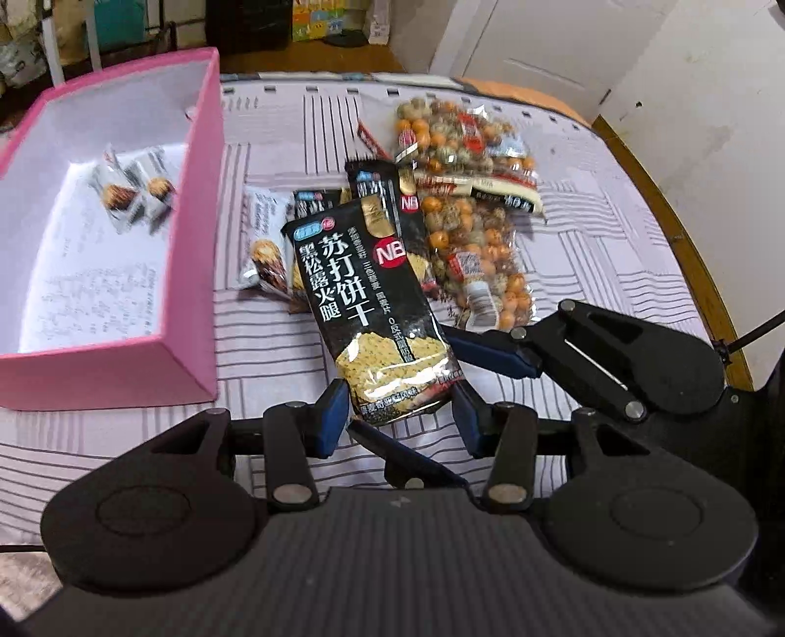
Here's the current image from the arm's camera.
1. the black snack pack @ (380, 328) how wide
4.6 centimeters.
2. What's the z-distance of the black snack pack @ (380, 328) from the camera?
15.0 centimeters.
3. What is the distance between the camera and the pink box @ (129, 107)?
24.6 centimeters.
